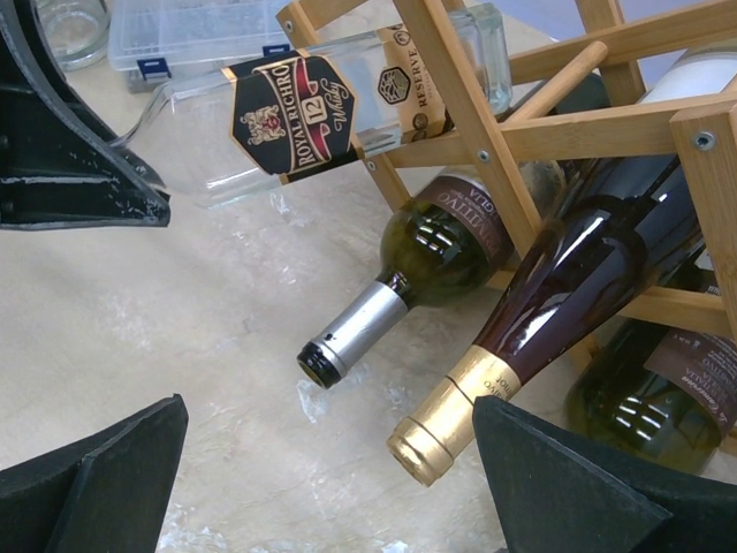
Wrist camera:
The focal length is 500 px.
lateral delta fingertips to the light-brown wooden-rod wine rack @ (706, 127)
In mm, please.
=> 136 millimeters to the right
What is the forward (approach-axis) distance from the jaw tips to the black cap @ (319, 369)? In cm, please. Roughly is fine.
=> 9 centimeters
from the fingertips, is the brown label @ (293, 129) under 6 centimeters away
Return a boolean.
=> false
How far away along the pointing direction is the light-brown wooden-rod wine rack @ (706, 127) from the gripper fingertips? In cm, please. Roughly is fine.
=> 8 centimeters
